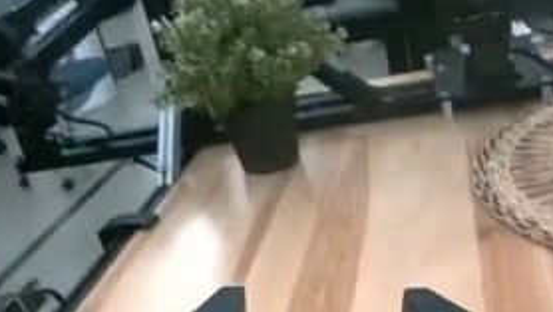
**For this image, determine the depth of the spot at 390,16. Measure in metres. No need to be exact.**
It's 1.13 metres away.

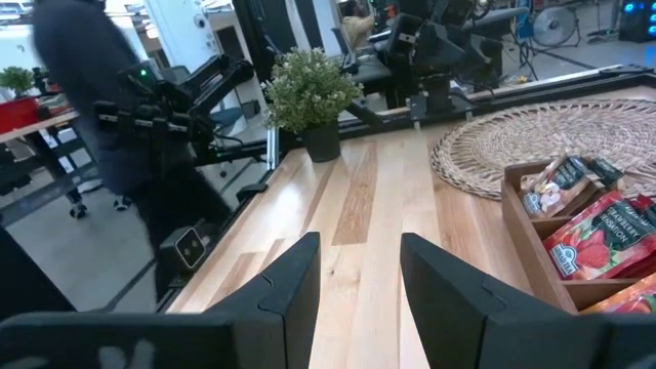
**For this image, determine the depth of the spot at 435,329. Measure in metres. No need to be exact.**
It's 0.08 metres away.

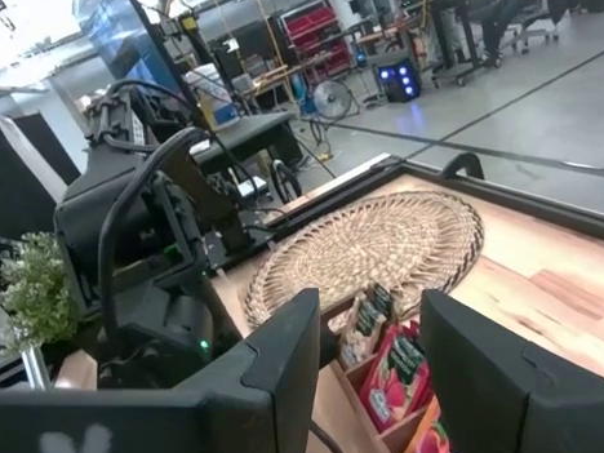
**For this image, determine the depth of the spot at 260,342. Measure in metres. No need to be exact.**
It's 0.07 metres away.

